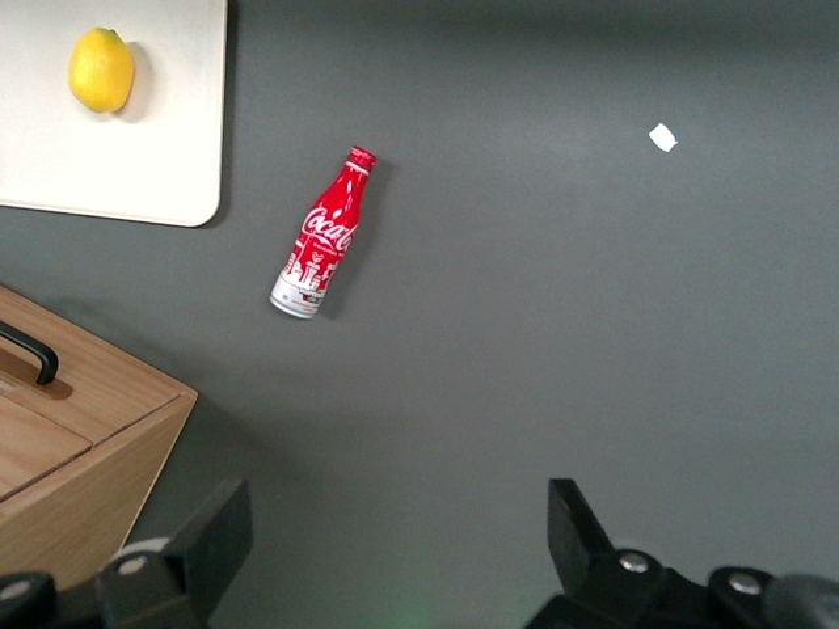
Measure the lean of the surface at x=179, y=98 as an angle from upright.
89°
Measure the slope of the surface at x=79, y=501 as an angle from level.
89°
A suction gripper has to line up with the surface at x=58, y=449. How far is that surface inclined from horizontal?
89°
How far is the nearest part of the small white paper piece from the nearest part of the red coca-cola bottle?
11 inches
